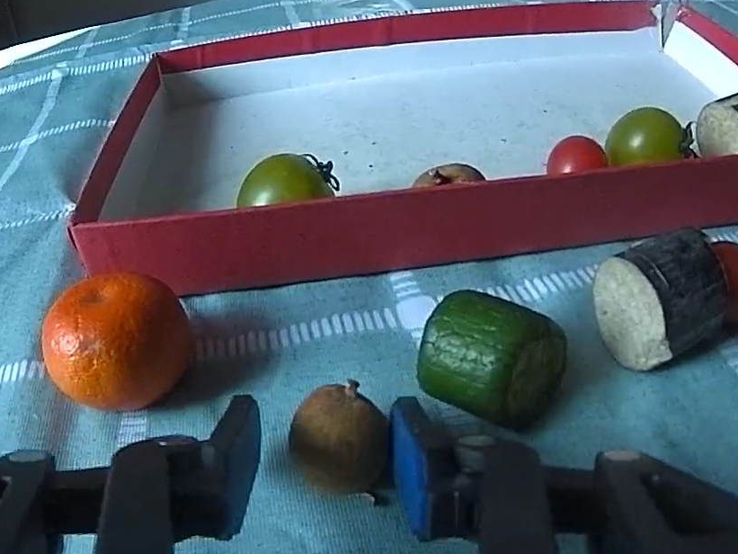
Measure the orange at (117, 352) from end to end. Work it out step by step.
Physical span ≈ 4.0 cm
Edge pixels: (117, 272), (117, 410)
Span in the image = 410 - 272 = 138 px
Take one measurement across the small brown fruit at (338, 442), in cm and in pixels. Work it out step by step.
Physical span ≈ 2.4 cm
Edge pixels: (338, 384), (338, 492)
Span in the image = 492 - 384 = 108 px
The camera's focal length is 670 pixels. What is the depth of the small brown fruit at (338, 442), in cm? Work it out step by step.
Distance = focal length · physical span / span in the image = 670 · 2.4 / 108 = 14.9 cm
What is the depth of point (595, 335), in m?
0.19
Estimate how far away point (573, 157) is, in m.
0.24
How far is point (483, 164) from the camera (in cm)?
28.2
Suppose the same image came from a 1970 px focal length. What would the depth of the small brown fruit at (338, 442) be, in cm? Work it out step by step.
Distance = focal length · physical span / span in the image = 1970 · 2.4 / 108 = 43.8 cm
